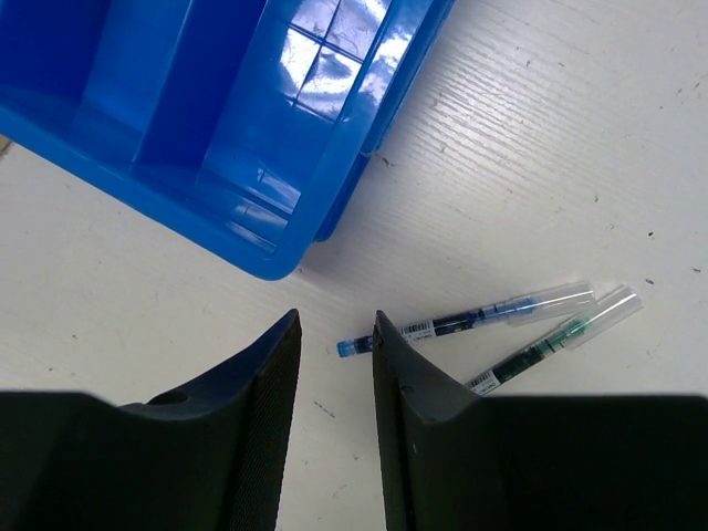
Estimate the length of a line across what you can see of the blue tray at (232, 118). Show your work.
True span: about 15.0 cm
Edge pixels: (13, 139), (382, 139)
Span in pixels = 382 - 13 = 369 px
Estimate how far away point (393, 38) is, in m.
0.144
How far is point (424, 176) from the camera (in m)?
0.231
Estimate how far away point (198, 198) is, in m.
0.192
